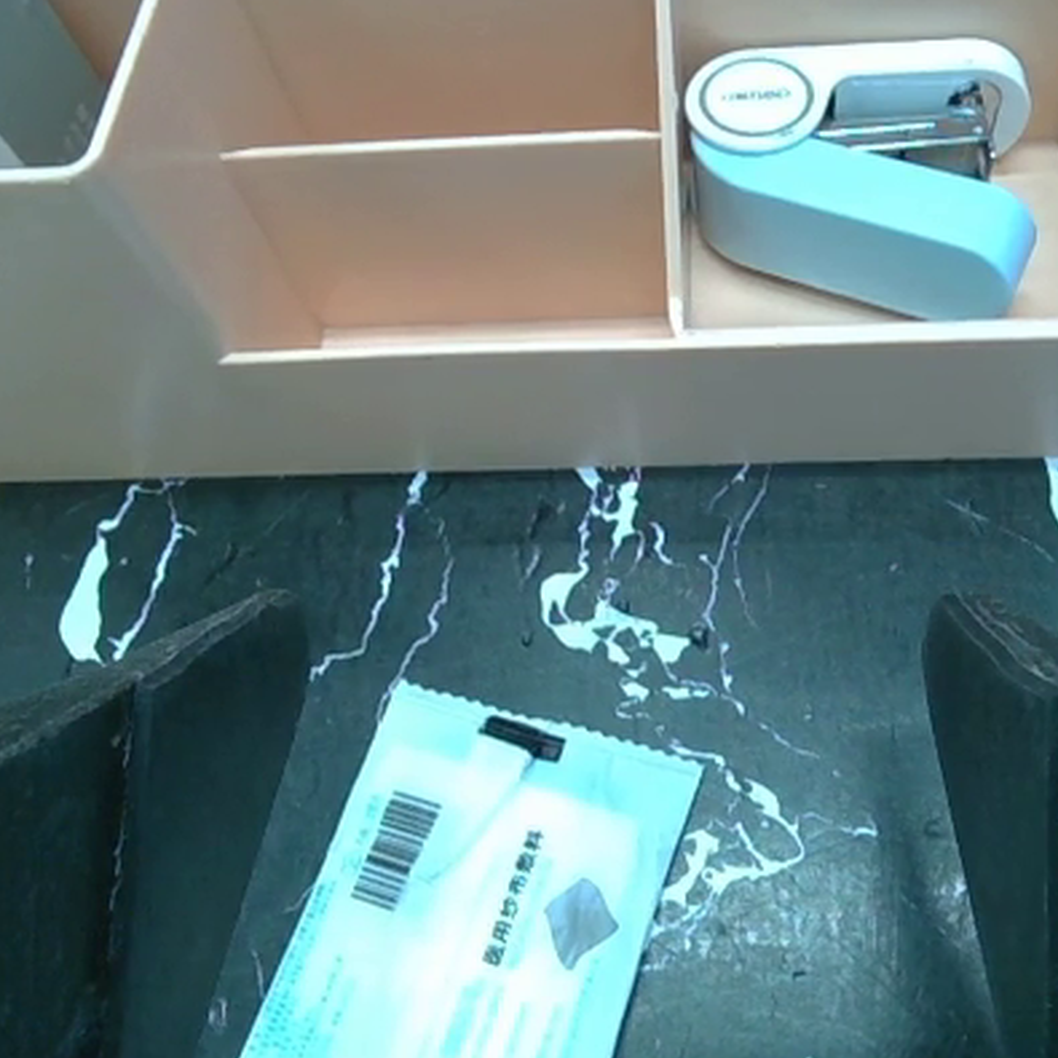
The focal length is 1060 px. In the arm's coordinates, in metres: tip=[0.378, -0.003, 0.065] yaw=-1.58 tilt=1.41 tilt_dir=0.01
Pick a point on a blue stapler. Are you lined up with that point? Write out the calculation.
Blue stapler: pixel (845, 159)
Where the gripper would land if lowered vertically: (647, 724)
Error right in the picture ~ 0.040 m
Error up in the picture ~ 0.083 m
Picture right, in the arm's axes = (cos(yaw), sin(yaw)) = (cos(-1.58), sin(-1.58)) = (-0.009, -1.000)
Picture up, in the arm's axes = (-sin(yaw), cos(yaw)) = (1.000, -0.009)
Move = error right * picture right + error up * picture up = 0.040 * (-0.009, -1.000) + 0.083 * (1.000, -0.009) = (0.083, -0.041) m
New position = tip + move = (0.378, -0.003) + (0.083, -0.041) = (0.461, -0.044) m
Length of the move = sqrt(0.083**2 + (-0.041)**2) = 0.093 m
Lined up (within 0.02 m)? 0.093 >= 0.02, so no
